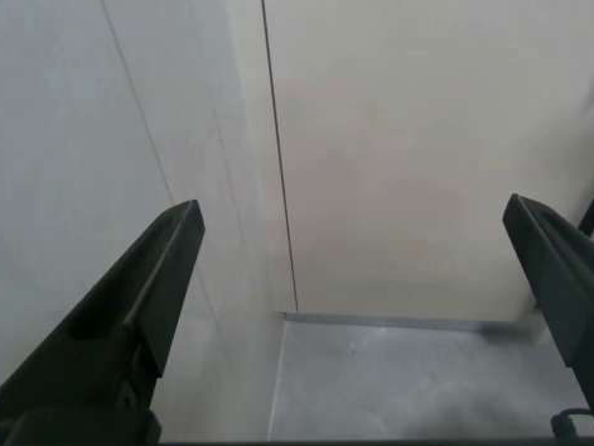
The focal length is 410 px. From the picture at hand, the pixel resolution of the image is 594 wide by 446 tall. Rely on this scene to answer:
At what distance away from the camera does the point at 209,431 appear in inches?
15.88

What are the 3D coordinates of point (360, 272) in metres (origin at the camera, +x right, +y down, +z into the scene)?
(0.092, 0.071, 0.593)

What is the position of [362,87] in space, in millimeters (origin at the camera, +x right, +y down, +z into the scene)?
(68, -138, 422)

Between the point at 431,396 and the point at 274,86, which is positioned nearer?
the point at 274,86

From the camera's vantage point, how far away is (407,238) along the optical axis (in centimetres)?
54.4

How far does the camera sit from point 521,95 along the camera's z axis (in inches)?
16.10

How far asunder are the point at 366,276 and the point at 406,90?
27.9cm

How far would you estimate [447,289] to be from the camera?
601mm

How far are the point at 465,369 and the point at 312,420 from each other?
28.7 centimetres

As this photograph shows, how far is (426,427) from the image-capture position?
641 millimetres

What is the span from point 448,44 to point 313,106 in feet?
0.477

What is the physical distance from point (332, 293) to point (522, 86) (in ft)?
1.235

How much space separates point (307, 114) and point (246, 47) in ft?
0.293

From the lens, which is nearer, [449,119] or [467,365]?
[449,119]

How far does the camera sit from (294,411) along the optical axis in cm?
67.6

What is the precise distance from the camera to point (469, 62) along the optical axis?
0.394 meters

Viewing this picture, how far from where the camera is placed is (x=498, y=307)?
61.9cm

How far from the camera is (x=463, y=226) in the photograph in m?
0.522

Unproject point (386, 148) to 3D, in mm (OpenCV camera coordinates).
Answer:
(102, -84, 461)

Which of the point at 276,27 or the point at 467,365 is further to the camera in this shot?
the point at 467,365

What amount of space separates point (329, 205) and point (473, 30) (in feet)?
0.807
